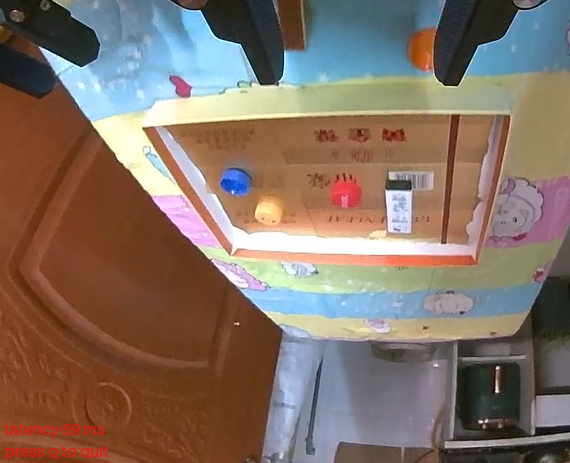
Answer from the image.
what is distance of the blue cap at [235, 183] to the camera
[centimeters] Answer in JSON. {"value_cm": 41.0}
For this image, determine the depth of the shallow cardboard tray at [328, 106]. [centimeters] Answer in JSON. {"value_cm": 27.1}
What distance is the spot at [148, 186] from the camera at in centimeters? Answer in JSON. {"value_cm": 47.6}
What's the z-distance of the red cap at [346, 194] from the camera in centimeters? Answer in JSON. {"value_cm": 37.5}
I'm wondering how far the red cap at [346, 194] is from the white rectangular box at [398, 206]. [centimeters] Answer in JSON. {"value_cm": 5.3}
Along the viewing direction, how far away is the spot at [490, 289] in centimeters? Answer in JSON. {"value_cm": 53.7}
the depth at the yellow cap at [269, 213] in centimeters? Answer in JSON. {"value_cm": 43.7}
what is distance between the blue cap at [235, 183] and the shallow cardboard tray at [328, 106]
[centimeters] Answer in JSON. {"value_cm": 16.6}
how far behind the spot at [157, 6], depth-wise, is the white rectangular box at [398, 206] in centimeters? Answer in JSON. {"value_cm": 12.2}
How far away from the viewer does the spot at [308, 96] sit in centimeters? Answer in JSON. {"value_cm": 28.3}
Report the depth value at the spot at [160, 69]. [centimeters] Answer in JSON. {"value_cm": 31.0}
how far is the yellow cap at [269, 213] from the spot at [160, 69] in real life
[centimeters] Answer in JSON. {"value_cm": 19.5}
